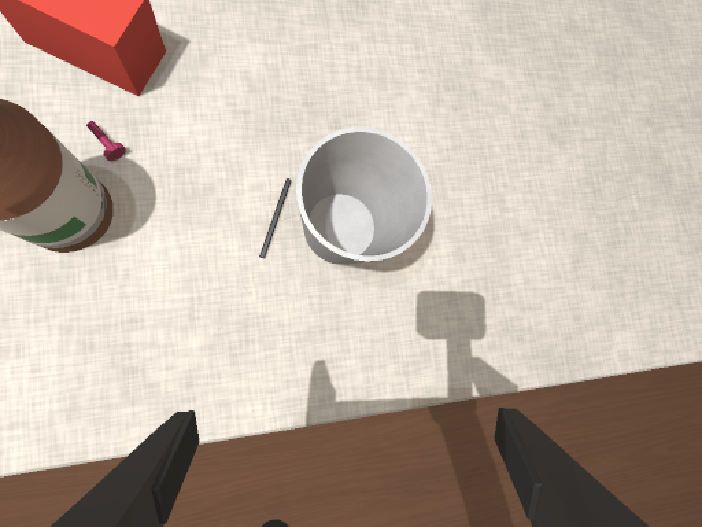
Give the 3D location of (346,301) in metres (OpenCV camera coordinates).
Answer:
(-0.004, 0.028, 0.332)

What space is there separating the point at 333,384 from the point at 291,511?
1.026m

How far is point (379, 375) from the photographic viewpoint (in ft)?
1.076

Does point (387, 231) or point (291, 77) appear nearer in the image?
point (387, 231)

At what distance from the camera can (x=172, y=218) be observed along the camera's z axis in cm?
31.8

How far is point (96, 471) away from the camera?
110.0 centimetres

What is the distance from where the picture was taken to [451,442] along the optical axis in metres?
1.282

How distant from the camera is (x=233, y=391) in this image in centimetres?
30.7

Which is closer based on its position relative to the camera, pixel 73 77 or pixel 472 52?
pixel 73 77

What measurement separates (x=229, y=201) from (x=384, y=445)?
3.551 ft

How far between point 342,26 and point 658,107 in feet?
0.993

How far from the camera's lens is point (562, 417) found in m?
1.360

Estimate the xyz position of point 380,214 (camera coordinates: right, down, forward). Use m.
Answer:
(0.022, -0.036, 0.329)

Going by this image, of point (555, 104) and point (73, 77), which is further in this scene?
point (555, 104)

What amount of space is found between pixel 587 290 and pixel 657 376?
137.5 cm

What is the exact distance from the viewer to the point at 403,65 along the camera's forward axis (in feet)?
1.229

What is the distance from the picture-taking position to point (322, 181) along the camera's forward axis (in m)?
0.308

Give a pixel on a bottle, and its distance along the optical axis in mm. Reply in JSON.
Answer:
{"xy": [47, 187], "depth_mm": 221}

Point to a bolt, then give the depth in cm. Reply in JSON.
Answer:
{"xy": [107, 143], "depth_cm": 30.8}

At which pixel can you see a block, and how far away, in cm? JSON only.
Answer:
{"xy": [93, 36], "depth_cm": 27.0}

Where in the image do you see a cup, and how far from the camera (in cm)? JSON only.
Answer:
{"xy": [362, 196], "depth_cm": 33.6}
